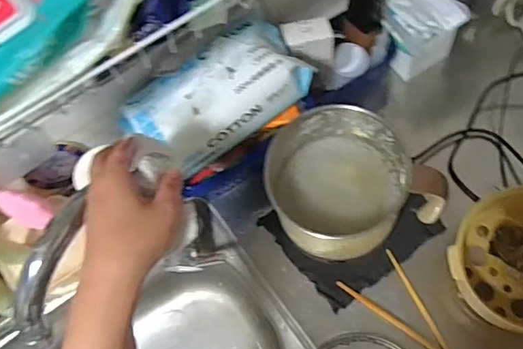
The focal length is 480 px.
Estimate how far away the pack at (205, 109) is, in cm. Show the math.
Edges: (124, 135), (278, 30)
Real size ≈ 22.2 cm
Apparent size = √((278 - 124)² + (135 - 30)²) = 186 px
Depth = focal length · real size / apparent size = 480 · 22.2 / 186 = 57.3 cm
